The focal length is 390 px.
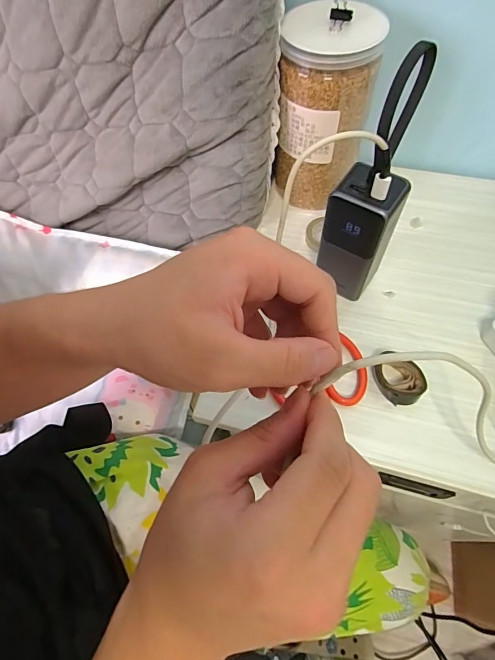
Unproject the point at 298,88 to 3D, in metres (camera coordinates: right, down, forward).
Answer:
(0.048, -0.228, 0.363)

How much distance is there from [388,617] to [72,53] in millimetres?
636

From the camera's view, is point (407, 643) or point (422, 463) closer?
point (422, 463)

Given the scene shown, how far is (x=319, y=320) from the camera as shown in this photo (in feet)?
0.603

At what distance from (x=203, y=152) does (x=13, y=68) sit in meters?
0.205

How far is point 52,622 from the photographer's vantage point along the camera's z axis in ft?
0.810

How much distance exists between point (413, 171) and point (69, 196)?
446 millimetres

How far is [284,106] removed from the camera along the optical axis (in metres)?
0.393

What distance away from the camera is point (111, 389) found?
0.439 m

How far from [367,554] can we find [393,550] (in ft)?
0.108

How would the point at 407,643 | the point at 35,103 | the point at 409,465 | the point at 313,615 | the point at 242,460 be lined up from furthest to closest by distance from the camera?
the point at 407,643 → the point at 35,103 → the point at 409,465 → the point at 242,460 → the point at 313,615

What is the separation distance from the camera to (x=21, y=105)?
410 millimetres

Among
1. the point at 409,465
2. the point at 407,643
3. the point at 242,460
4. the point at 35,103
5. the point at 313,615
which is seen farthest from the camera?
the point at 407,643

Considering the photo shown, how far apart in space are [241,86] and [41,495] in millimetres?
405

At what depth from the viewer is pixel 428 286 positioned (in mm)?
431

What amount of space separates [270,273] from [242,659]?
36.3 centimetres

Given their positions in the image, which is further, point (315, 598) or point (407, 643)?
point (407, 643)

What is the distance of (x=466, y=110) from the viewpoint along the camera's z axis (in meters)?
0.450

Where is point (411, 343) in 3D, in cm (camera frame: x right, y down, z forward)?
(16.5, 1.3, 39.7)

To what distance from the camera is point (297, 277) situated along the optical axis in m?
0.176

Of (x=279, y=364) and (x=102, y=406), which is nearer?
(x=279, y=364)

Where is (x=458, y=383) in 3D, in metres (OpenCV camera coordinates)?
(0.200, 0.051, 0.375)

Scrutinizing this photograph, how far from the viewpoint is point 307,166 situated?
1.407 ft
